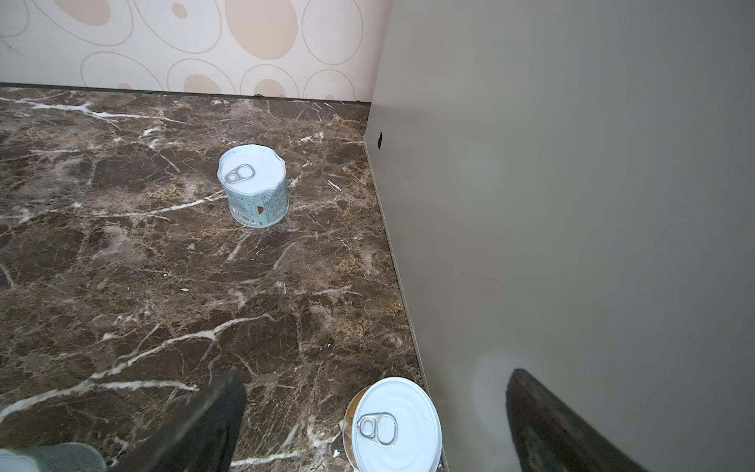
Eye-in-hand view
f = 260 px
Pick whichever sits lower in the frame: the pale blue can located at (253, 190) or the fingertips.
the fingertips
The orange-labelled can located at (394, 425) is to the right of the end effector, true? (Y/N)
Y
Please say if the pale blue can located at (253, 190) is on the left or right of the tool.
left
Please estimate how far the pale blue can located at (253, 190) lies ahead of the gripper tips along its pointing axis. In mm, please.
roughly 228mm
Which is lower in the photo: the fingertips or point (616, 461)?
point (616, 461)
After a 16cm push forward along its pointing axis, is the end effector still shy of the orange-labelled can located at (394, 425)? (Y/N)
N
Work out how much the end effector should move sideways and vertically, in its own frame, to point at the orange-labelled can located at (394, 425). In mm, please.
right 18mm, down 139mm
